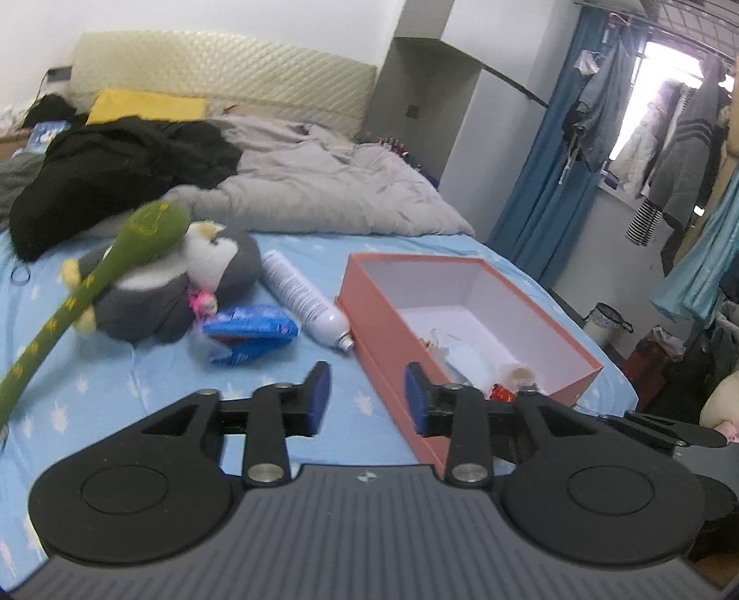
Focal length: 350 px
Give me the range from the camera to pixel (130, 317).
About 13.9 inches
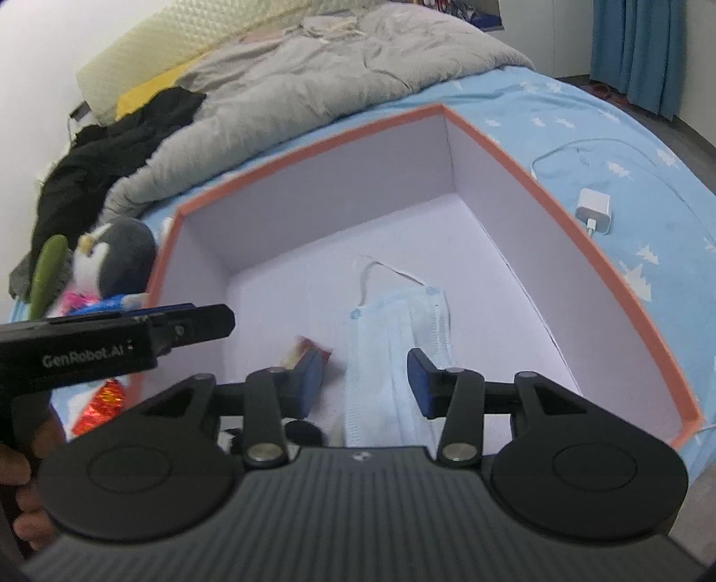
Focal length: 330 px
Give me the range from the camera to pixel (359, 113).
About 21.4 inches
